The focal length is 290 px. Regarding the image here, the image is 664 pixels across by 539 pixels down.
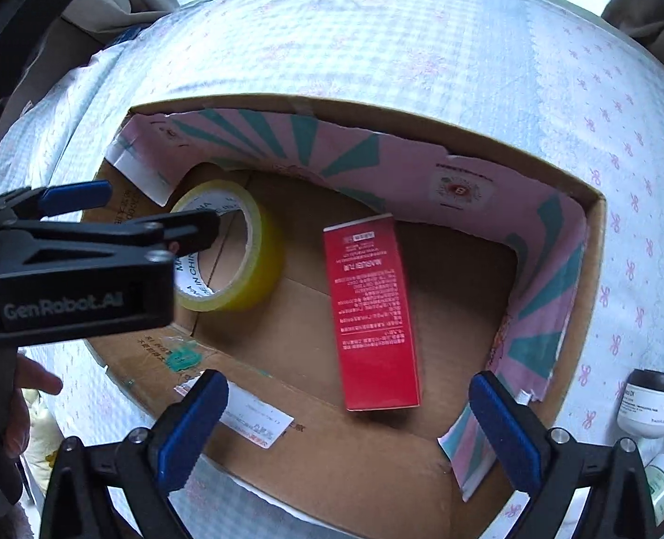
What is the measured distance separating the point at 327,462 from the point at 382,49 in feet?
1.106

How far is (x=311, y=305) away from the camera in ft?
0.652

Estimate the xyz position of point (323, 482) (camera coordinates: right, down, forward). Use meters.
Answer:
(-0.005, 0.097, 0.105)

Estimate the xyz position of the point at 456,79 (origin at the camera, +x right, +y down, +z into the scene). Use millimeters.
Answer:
(106, -171, 195)

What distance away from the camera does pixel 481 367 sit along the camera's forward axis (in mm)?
157

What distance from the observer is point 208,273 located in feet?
0.756

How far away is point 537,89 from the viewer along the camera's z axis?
17.1 centimetres

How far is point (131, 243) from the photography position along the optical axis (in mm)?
72

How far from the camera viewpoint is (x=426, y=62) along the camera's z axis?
205mm

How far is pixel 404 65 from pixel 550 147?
0.484 ft

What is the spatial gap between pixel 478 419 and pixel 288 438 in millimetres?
94

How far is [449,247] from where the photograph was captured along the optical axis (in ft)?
0.572

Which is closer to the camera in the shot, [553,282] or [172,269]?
[172,269]

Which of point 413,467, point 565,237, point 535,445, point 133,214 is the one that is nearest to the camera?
point 535,445

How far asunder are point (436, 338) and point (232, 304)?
13.5 cm

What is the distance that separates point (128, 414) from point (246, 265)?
26.2 centimetres

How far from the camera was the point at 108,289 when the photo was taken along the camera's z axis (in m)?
0.055

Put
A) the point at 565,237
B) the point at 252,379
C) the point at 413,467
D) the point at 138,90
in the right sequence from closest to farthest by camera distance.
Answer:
the point at 565,237 < the point at 413,467 < the point at 252,379 < the point at 138,90

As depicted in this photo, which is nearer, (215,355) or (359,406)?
(359,406)

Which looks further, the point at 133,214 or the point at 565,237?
the point at 133,214

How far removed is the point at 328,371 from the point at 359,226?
0.326ft

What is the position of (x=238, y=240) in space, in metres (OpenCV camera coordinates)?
(-0.076, -0.025, 0.227)

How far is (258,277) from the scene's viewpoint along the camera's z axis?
184 mm
